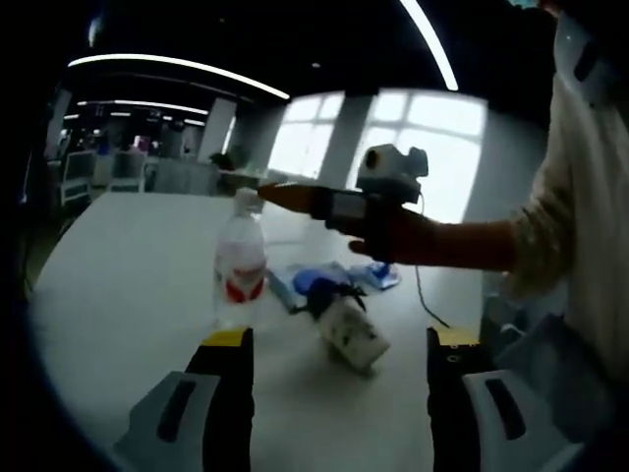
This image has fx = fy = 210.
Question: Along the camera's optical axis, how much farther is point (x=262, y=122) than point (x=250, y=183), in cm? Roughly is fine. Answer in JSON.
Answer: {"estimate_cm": 130}

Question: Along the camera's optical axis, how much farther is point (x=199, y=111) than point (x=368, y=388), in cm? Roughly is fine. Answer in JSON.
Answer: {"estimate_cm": 364}

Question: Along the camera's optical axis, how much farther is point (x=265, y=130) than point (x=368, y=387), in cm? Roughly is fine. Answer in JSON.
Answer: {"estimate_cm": 423}

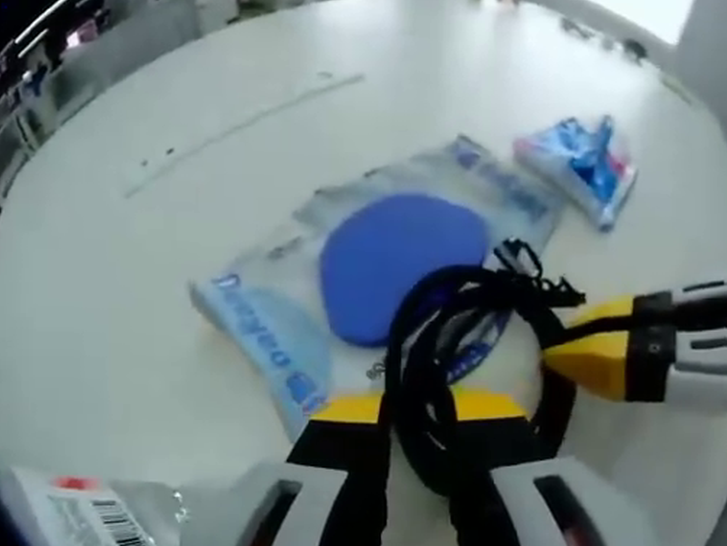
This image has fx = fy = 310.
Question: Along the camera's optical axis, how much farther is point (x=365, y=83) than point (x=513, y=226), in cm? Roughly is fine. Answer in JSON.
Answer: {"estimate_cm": 12}

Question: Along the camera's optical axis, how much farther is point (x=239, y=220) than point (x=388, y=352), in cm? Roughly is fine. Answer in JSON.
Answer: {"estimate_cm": 7}

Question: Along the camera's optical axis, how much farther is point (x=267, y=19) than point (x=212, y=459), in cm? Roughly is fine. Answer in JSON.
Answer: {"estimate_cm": 42}

